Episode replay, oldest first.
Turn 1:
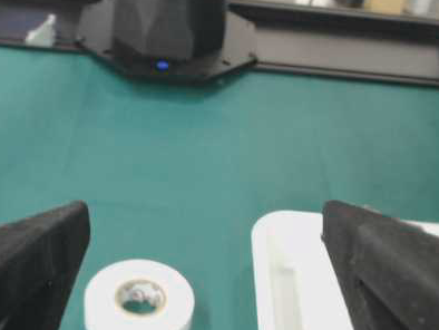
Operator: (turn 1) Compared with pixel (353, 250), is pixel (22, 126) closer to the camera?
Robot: No.
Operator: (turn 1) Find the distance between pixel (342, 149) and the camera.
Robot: Somewhere near 0.698m.
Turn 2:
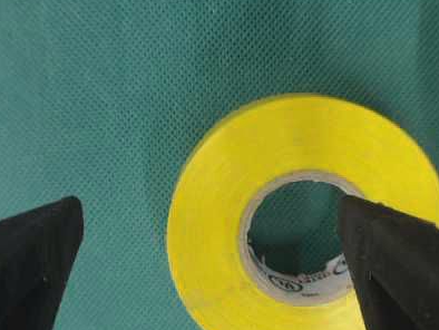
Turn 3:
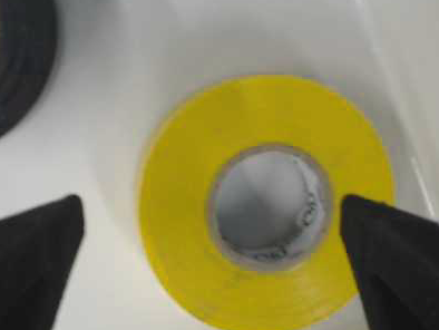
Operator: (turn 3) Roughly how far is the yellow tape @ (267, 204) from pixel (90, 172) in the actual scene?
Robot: Around 0.053m, point to point.
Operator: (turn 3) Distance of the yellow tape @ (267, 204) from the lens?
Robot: Maybe 0.215m.
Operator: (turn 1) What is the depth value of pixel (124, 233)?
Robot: The depth is 0.562m.
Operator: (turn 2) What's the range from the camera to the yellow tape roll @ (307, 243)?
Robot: The camera is 0.201m from the yellow tape roll @ (307, 243).
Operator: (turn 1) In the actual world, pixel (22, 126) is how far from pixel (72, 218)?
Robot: It's about 0.529m.
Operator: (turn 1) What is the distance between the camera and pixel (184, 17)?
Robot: 0.722m or so.
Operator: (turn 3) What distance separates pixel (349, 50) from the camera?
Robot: Approximately 0.223m.
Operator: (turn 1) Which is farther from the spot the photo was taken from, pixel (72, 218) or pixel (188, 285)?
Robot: My answer is pixel (188, 285).
